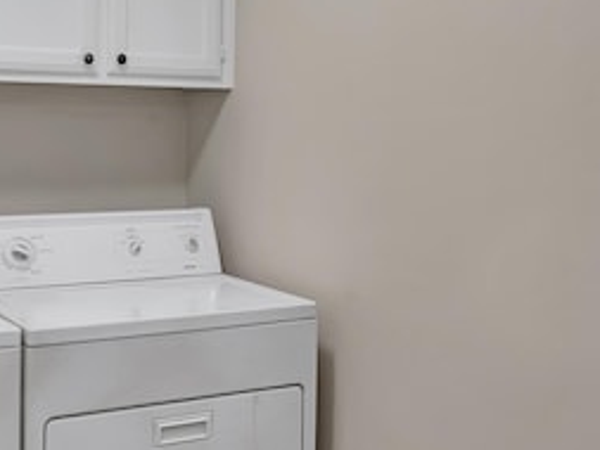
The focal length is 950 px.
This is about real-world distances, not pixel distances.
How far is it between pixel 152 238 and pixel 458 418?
104cm

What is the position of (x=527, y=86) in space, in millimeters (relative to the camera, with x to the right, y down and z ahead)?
(428, -264, 1790)

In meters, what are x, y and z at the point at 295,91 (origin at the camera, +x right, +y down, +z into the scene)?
(-0.01, -0.35, 2.46)

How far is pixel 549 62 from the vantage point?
5.72 ft

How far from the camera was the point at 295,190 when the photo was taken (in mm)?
2485

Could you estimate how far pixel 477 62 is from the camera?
6.23ft

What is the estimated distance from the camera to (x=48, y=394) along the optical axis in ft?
6.55

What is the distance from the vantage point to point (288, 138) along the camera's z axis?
2502 millimetres

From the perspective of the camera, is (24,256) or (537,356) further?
(24,256)

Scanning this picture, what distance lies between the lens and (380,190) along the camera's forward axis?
2.18m

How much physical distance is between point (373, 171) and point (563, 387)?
26.5 inches

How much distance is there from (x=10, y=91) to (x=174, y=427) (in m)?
1.14

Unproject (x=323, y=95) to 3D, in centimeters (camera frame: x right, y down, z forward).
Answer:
(6, -32, 235)

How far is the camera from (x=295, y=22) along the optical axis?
244 centimetres

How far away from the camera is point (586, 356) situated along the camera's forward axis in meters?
1.72

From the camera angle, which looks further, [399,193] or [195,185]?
[195,185]

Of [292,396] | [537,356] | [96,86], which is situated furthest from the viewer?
[96,86]

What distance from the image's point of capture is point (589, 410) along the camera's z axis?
5.64ft

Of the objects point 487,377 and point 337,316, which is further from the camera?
point 337,316

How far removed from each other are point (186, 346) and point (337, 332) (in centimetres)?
41

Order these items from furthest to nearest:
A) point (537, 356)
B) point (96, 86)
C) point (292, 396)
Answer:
point (96, 86), point (292, 396), point (537, 356)

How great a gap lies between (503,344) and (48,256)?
122cm

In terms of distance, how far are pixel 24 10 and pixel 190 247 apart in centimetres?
80
